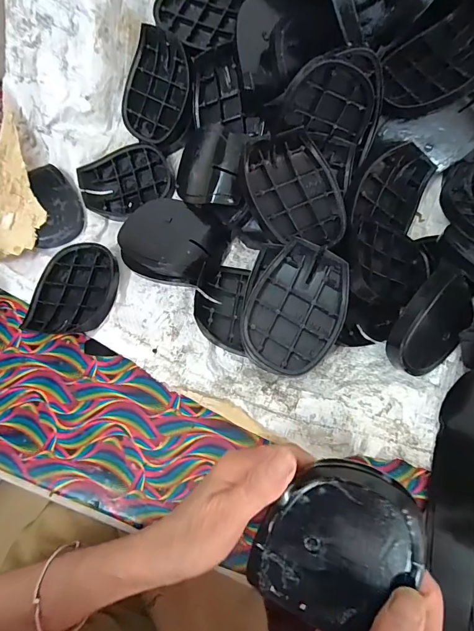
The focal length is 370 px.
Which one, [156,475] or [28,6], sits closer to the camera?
[156,475]

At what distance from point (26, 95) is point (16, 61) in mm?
48

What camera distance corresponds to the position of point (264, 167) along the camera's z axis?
1.194 ft

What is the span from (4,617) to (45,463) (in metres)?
0.118

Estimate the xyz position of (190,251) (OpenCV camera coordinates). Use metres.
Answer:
(-0.052, -0.072, 0.414)

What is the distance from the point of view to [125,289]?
1.466 ft

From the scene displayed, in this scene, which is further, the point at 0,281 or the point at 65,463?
the point at 0,281

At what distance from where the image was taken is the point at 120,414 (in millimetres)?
383

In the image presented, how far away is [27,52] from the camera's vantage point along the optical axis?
1.629 ft

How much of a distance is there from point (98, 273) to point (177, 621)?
38.2 cm

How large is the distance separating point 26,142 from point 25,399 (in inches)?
14.47

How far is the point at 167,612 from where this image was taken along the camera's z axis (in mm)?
372

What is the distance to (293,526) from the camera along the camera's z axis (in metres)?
0.235

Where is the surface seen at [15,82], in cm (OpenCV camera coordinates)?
(-30.7, -32.2, 51.2)

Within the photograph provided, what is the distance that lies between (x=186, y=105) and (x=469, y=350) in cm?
42.6

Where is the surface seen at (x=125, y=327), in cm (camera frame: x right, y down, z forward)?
(-12.5, 1.3, 41.2)

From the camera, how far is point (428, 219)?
1.482 feet

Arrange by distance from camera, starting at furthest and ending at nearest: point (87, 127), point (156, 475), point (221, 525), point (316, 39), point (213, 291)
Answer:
point (87, 127) > point (316, 39) > point (213, 291) > point (156, 475) > point (221, 525)

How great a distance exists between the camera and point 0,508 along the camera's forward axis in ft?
3.365

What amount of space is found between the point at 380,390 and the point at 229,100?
0.384 m

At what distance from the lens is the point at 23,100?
0.512m

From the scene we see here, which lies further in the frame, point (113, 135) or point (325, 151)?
point (113, 135)

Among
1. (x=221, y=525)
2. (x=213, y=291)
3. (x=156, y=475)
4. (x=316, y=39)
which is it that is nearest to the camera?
(x=221, y=525)
